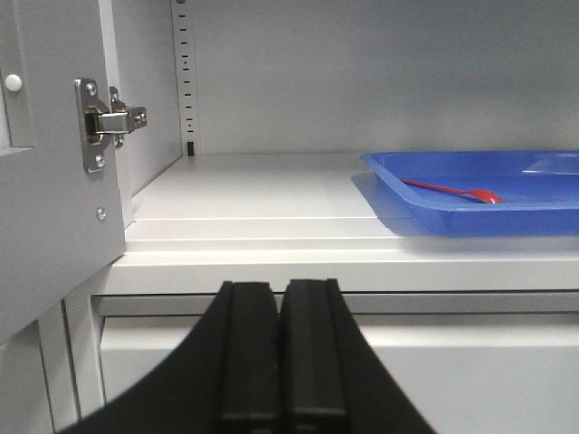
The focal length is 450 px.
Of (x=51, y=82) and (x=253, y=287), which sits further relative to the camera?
(x=51, y=82)

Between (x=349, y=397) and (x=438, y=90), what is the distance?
0.723 m

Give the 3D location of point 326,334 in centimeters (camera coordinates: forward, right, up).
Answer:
(9.6, 1.0, -3.0)

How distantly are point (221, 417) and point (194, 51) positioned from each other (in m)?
0.710

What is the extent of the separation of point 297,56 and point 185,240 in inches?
17.92

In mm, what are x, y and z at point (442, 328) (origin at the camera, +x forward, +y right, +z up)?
(345, 125, -102)

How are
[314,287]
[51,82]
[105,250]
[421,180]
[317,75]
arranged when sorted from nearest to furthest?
1. [314,287]
2. [51,82]
3. [105,250]
4. [421,180]
5. [317,75]

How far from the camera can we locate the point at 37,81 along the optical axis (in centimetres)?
25.1

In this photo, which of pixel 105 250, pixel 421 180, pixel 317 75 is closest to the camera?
pixel 105 250

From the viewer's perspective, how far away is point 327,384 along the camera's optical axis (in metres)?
0.078

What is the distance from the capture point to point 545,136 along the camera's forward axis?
0.739 meters

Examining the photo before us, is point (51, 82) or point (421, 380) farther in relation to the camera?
point (421, 380)

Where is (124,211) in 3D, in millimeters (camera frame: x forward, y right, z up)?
(383, -132, -13)

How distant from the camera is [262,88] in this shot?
28.67 inches

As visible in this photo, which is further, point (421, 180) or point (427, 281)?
point (421, 180)

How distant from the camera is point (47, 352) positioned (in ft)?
1.104

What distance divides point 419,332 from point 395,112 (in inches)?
18.32

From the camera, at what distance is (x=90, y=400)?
0.342 meters

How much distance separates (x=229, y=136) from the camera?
74.8 centimetres

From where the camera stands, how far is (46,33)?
10.17 inches

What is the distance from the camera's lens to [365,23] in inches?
27.58

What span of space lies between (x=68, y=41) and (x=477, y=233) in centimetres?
30.9

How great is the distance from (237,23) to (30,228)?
1.797ft
